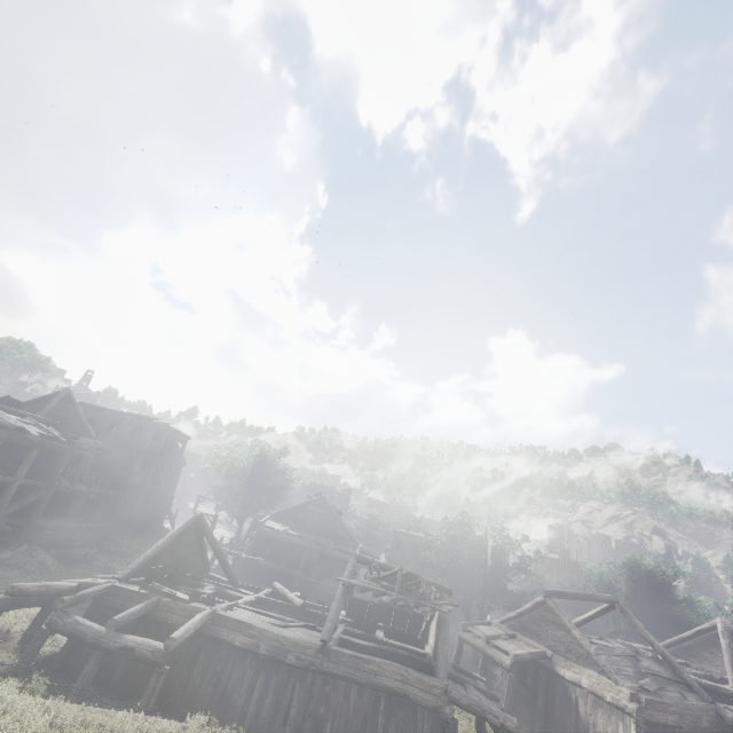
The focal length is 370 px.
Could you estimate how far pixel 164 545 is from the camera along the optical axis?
59.1ft

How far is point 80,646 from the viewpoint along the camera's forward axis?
1405 centimetres

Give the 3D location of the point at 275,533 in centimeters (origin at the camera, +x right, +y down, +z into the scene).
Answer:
(-768, 1406, 3092)

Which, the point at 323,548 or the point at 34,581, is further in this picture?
the point at 323,548

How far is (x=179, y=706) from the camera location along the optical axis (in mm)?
13000

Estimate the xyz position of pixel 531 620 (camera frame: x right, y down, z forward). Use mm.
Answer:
(9462, 14503, 20953)

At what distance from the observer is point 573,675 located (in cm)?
1780

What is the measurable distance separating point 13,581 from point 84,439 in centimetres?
1101

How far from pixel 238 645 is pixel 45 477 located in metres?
20.4

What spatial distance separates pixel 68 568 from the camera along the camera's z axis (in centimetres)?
2186

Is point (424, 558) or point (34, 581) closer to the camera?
point (34, 581)

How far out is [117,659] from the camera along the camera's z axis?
13789 mm

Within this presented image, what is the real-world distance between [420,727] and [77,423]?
3057cm

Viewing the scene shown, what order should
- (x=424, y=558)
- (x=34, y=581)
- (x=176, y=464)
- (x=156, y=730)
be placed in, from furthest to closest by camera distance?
(x=176, y=464), (x=424, y=558), (x=34, y=581), (x=156, y=730)

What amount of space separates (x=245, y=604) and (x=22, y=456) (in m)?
17.6

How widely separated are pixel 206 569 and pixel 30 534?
1059 centimetres

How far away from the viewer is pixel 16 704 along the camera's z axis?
6344 mm

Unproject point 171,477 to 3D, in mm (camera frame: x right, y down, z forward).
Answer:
(-22345, 12647, 41938)

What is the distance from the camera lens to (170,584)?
1638cm

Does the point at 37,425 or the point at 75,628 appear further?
the point at 37,425

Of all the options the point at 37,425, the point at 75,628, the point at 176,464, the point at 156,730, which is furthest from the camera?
the point at 176,464

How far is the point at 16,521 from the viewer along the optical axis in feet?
72.7

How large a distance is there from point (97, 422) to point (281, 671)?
99.2ft
